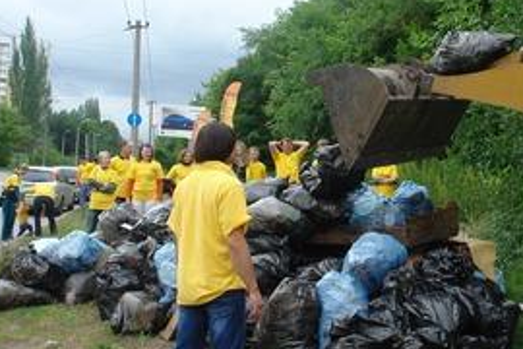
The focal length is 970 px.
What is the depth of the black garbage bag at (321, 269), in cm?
767.6
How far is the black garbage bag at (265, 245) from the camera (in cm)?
804.7
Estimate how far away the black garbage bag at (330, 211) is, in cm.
819.5
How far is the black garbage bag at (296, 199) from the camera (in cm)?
818.0
